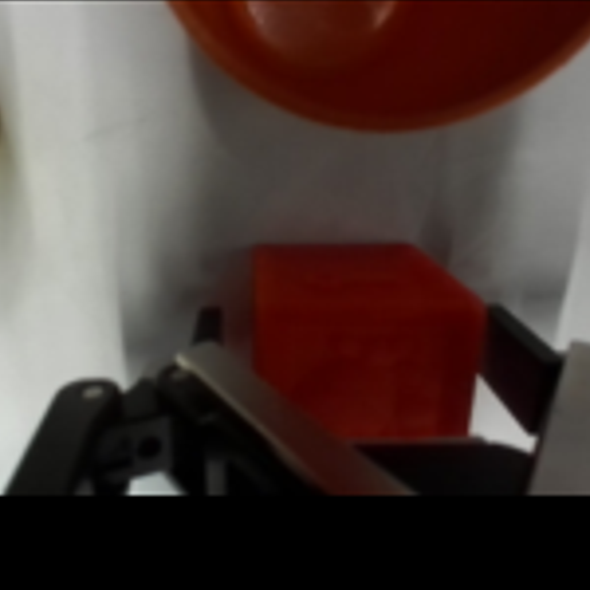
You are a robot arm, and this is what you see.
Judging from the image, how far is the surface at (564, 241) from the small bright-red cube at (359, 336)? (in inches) 3.7 inches.
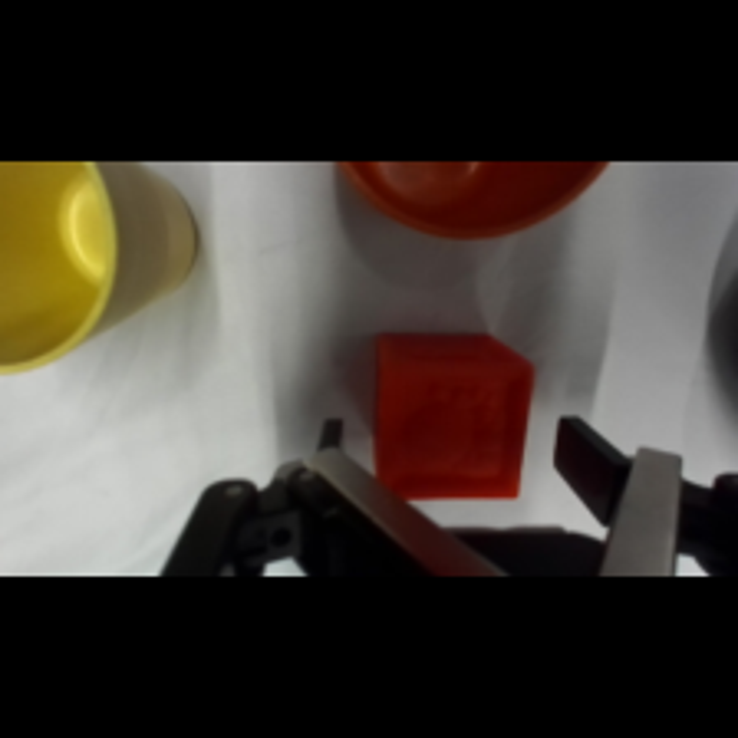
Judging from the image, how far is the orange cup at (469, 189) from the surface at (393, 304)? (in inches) 2.3 inches.
